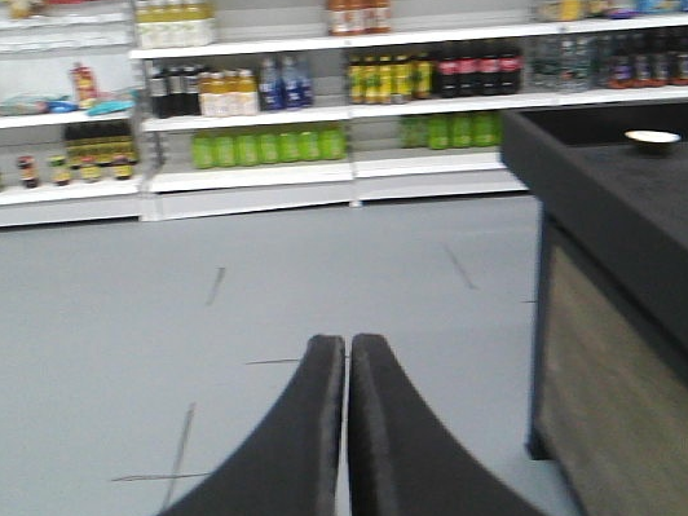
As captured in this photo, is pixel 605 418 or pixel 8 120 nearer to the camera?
pixel 605 418

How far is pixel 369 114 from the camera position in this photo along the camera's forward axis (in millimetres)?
2752

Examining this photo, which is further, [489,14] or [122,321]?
[489,14]

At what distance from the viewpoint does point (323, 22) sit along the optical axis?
2.880 metres

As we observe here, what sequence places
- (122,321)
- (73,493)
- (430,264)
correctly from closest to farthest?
(73,493), (122,321), (430,264)

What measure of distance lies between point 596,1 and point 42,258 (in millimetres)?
2575

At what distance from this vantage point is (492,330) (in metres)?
1.882

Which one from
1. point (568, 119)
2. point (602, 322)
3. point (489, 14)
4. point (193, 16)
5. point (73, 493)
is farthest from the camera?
point (489, 14)

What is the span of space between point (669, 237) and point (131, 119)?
277.8cm

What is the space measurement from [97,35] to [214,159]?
2.481 feet

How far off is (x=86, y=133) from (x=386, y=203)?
4.670ft

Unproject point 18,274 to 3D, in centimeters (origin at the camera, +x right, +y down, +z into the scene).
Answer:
(-120.7, 6.1, 240.2)

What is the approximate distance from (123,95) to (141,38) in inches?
14.29

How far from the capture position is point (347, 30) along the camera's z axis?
2.713 meters

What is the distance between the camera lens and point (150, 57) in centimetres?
261.6

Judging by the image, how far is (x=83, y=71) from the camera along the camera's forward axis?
287.5 cm

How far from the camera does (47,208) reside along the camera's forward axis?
276.8 centimetres

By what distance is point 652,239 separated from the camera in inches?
26.75

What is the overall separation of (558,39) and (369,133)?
0.955 meters

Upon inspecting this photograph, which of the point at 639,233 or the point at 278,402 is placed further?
the point at 639,233

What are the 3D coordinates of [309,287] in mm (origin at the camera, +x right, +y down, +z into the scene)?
(-118, 102, 2179)

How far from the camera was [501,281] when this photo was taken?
2.155m

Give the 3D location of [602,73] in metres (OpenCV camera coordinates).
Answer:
(1.160, -0.834, 2.849)
